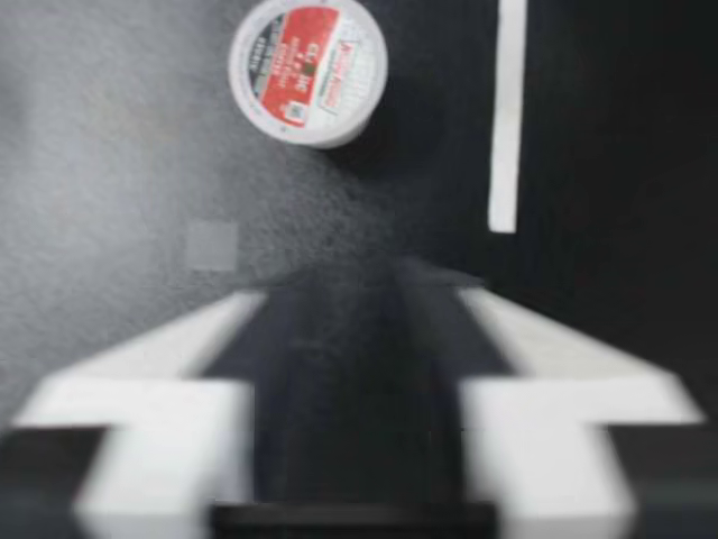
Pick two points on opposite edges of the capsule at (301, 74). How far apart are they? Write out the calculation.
Physical size ≈ 5.0 cm
Opposite edges: (229, 74), (386, 74)
Size in pixels = 386 − 229 = 157 px
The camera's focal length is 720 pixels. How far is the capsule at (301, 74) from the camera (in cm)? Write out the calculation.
Depth = focal length × physical size ÷ size in pixels = 720 × 5.0 ÷ 157 = 22.9 cm
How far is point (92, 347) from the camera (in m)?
0.266
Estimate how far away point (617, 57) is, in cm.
25.3
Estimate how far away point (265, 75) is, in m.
0.227
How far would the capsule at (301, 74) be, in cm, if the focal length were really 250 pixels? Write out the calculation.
Depth = focal length × physical size ÷ size in pixels = 250 × 5.0 ÷ 157 = 8.0 cm
